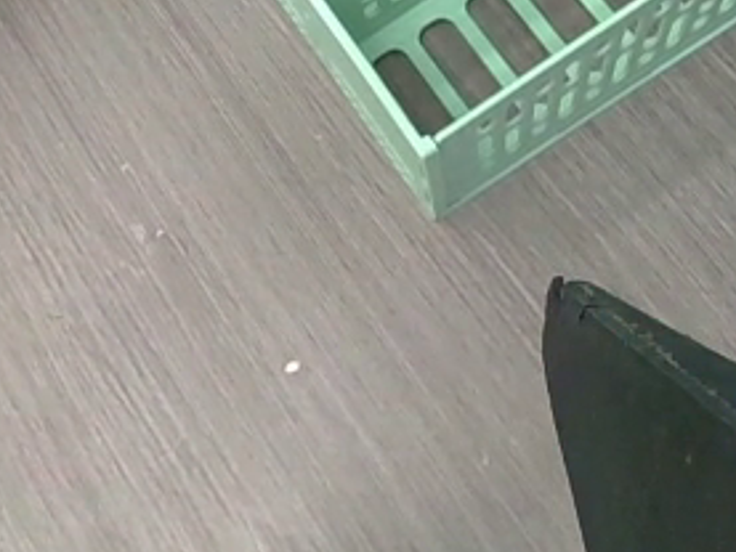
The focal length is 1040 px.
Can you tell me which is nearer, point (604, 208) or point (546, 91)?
point (546, 91)

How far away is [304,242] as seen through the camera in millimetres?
427

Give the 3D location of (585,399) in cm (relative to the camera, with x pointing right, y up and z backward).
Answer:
(2.7, -1.5, -13.5)

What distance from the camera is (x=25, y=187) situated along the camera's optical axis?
445 mm

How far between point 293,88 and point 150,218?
8.3 centimetres

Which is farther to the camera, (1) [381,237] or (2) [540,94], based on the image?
(1) [381,237]

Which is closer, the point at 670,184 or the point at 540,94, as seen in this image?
the point at 540,94

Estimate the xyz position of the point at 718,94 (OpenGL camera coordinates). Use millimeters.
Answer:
(137, 72, -420)

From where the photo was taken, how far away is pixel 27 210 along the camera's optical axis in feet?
1.452

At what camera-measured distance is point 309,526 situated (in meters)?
0.405

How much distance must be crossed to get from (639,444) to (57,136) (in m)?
0.378

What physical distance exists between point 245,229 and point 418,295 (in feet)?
0.250

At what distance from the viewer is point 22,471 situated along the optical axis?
1.380ft

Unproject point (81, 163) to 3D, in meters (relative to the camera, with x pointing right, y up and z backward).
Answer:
(-0.126, 0.049, -0.444)

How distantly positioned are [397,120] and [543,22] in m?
0.121

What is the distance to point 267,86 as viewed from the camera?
442mm

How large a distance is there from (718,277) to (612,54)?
0.099 m

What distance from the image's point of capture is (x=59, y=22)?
0.458m

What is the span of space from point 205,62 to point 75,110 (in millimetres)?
62

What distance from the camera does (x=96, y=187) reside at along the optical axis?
1.447 ft

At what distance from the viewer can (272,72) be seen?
1.451 ft
